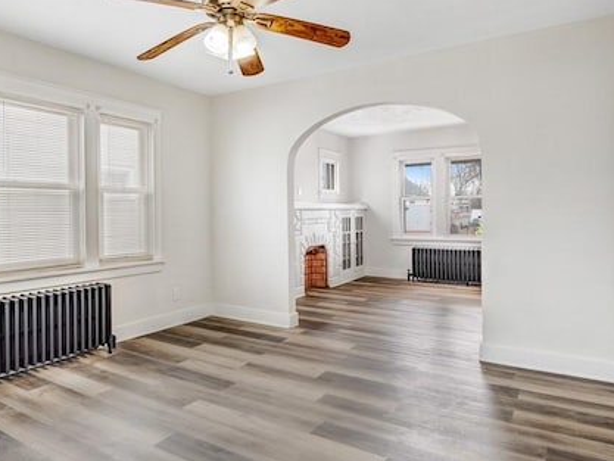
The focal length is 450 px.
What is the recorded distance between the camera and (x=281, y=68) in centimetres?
438

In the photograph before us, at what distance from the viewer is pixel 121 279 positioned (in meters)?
4.30

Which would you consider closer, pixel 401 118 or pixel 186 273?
pixel 186 273

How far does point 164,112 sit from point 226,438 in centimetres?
349

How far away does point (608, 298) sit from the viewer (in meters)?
3.53

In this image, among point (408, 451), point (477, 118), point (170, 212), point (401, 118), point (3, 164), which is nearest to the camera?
point (408, 451)

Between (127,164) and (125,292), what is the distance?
51.4 inches

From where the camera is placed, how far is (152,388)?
3192mm

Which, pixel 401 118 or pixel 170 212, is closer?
pixel 170 212

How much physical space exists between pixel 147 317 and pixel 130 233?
2.98ft

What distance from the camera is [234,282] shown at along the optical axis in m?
5.33

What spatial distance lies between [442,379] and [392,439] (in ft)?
3.54

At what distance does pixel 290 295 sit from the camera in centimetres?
500

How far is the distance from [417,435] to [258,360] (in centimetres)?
159

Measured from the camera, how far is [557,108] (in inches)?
143

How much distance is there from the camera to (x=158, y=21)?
3148mm

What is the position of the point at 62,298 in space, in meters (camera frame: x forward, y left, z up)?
(3.61, 2.07, -0.57)

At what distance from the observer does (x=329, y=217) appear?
7597 millimetres

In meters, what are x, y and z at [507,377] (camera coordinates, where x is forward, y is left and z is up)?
(3.57, -1.49, -1.11)

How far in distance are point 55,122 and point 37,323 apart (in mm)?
1720

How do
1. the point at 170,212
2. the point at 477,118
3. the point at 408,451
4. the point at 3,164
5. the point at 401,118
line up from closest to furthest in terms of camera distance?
the point at 408,451 → the point at 3,164 → the point at 477,118 → the point at 170,212 → the point at 401,118

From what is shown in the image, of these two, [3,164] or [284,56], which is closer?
[3,164]

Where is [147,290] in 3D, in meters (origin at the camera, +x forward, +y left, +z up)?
(4.60, 1.69, -0.64)
